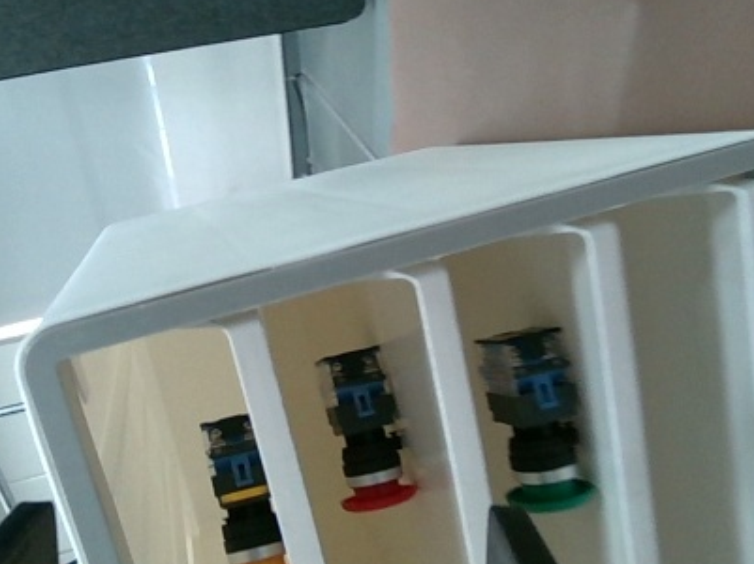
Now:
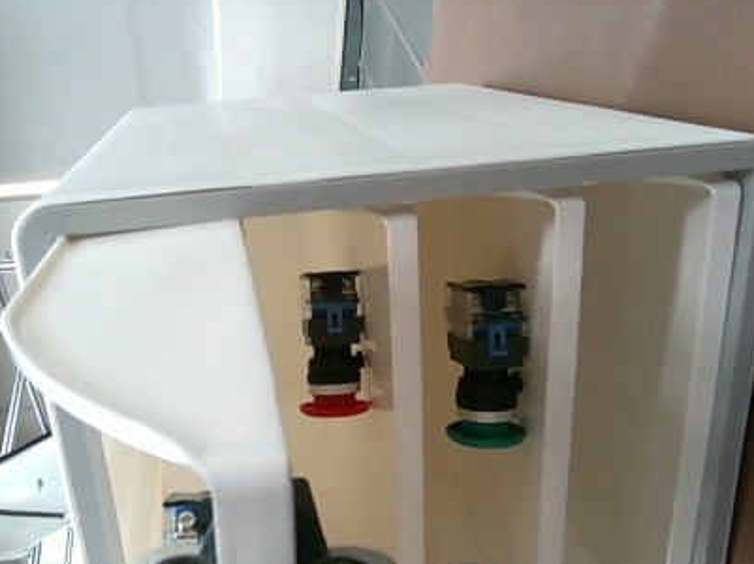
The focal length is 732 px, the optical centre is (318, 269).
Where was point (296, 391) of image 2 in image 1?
[333, 488]
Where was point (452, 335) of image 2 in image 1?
[492, 395]
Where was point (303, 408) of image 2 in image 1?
[345, 505]
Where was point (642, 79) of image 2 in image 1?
[627, 104]
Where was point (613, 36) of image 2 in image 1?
[587, 68]
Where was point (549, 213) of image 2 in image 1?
[577, 246]
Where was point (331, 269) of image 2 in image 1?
[349, 350]
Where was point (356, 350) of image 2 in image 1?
[390, 431]
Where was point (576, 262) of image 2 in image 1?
[620, 289]
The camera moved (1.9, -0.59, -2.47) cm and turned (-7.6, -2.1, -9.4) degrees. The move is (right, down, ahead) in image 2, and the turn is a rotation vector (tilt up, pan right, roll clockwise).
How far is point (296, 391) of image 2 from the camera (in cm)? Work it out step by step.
In image 1: (333, 488)
Lens distortion: small
Without the rotation = (333, 488) rotated by (7.6, 2.1, 9.4) degrees = (332, 388)
Disparity in x = 332 - 296 = 36 px
Pixels from centre = 332 - 318 = 14 px
Depth = (focal length * move right - pixels from centre * move ahead) / disparity = (732 * 1.9 - 14 * (-2.47)) / 36 = (1390.8 - (-34.58)) / 36 = 1425.38 / 36 = 39.6 cm
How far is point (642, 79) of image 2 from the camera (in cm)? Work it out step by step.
In image 1: (627, 104)
Lens distortion: small
Without the rotation = (627, 104) rotated by (7.6, 2.1, 9.4) degrees = (703, 54)
Disparity in x = 703 - 642 = 61 px
Pixels from centre = 703 - 318 = 385 px
Depth = (focal length * move right - pixels from centre * move ahead) / disparity = (732 * 1.9 - 385 * (-2.47)) / 61 = (1390.8 - (-950.95)) / 61 = 2341.75 / 61 = 38.4 cm
